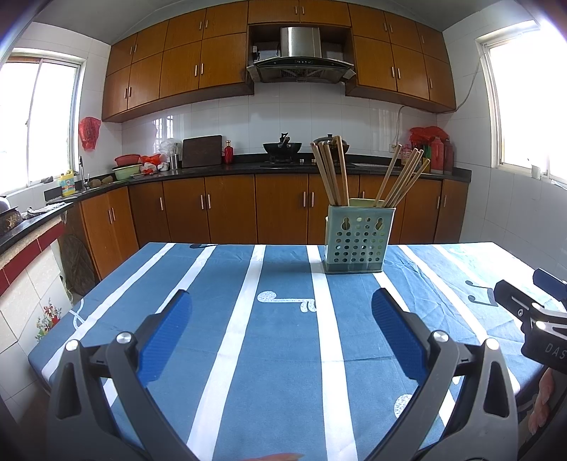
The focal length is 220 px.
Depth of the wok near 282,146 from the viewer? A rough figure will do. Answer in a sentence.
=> The camera depth at the wok near 282,146 is 1.6 m.
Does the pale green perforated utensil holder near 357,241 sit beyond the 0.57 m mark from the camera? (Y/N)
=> N
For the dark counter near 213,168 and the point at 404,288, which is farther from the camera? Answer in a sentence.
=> In this photo, of the dark counter near 213,168 and the point at 404,288, the more distant one is the dark counter near 213,168.
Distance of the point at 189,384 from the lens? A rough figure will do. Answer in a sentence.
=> The camera sees the point at 189,384 at a depth of 0.2 m.
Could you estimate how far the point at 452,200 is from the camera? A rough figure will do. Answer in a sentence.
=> The distance from the camera to the point at 452,200 is 1.5 m.
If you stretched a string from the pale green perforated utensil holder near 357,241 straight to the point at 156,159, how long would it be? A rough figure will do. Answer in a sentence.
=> As the crow flies, the pale green perforated utensil holder near 357,241 to the point at 156,159 is 2.2 m.
